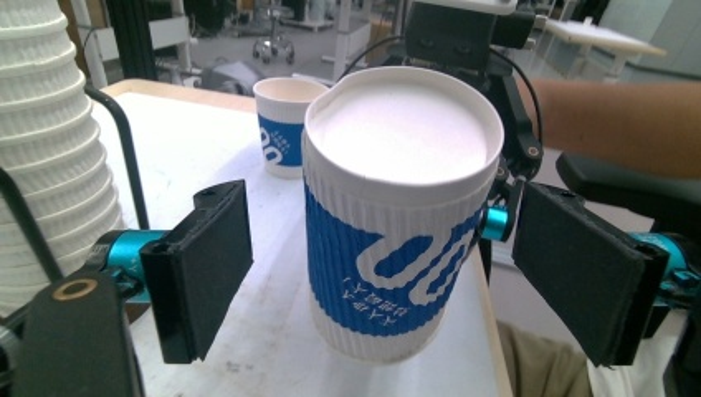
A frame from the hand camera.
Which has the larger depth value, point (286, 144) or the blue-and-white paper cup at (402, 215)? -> point (286, 144)
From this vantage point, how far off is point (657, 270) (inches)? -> 2.5 inches
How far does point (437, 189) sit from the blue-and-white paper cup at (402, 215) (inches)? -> 0.5 inches
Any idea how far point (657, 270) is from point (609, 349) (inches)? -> 0.7 inches
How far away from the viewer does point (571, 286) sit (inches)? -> 3.2 inches
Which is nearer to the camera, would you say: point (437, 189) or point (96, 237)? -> point (437, 189)
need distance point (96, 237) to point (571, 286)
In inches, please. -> 9.2 inches
